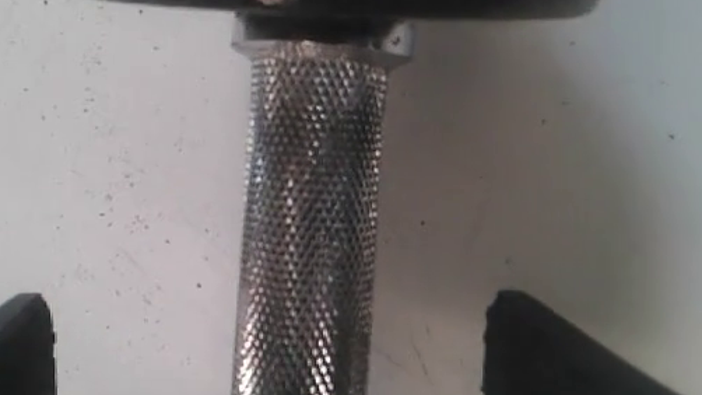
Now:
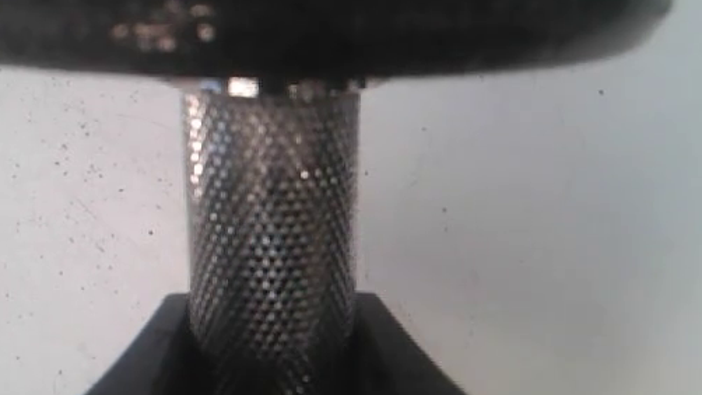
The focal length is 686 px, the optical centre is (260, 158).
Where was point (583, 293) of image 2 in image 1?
[687, 353]
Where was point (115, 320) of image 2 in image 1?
[172, 378]
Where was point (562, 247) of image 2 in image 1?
[663, 303]
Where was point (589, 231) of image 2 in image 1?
[692, 286]
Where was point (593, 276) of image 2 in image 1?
[698, 335]
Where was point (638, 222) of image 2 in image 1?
out of view
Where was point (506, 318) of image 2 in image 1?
hidden
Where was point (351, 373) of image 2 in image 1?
on the gripper
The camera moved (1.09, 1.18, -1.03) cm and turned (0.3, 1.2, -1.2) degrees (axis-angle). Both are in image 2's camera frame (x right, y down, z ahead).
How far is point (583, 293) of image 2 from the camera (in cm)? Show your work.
In image 1: (687, 353)
Lens distortion: small
Corrected for the turn = (687, 353) rotated by (-0.3, -1.2, 1.2) degrees = (664, 363)
Parallax in x = 664 - 583 = 81 px
Pixels from centre = 664 - 260 = 404 px
Depth = (focal length × move right - pixels from centre × move ahead) / parallax = (686 × 1.09 - 404 × (-1.03)) / 81 = (747.74 - (-416.12)) / 81 = 1163.86 / 81 = 14.4 cm
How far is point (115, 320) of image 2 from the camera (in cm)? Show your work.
In image 1: (172, 378)
Lens distortion: small
Corrected for the turn = (172, 378) rotated by (-0.3, -1.2, 1.2) degrees = (153, 381)
Parallax in y = 381 - 320 = 61 px
Pixels from centre = 381 - 158 = 223 px
Depth = (focal length × move down - pixels from centre × move ahead) / parallax = (686 × 1.18 - 223 × (-1.03)) / 61 = (809.48 - (-229.69)) / 61 = 1039.17 / 61 = 17.0 cm
